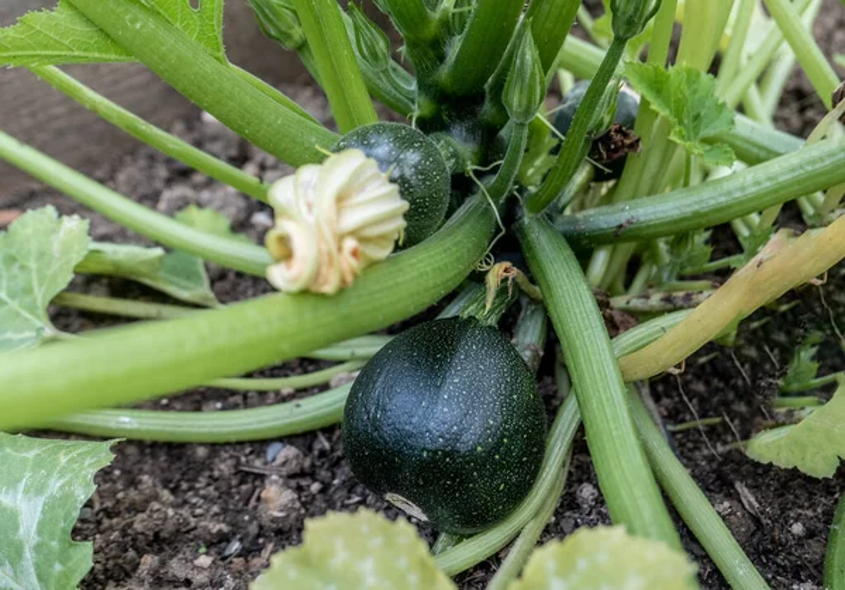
sensor-to-dark green round zucchini at <445, 425> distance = 61.6 centimetres.
Distance (the hairy stem at <597, 383>, point <716, 463>) = 16.5 centimetres.
3D dist the dark green round zucchini at <445, 425> to the green leaf at <164, 264> = 33.0 centimetres.
distance from camera to the green flower bud at <524, 80> = 59.8 centimetres.
the hairy stem at <597, 383> z distance from camera = 58.8 centimetres.
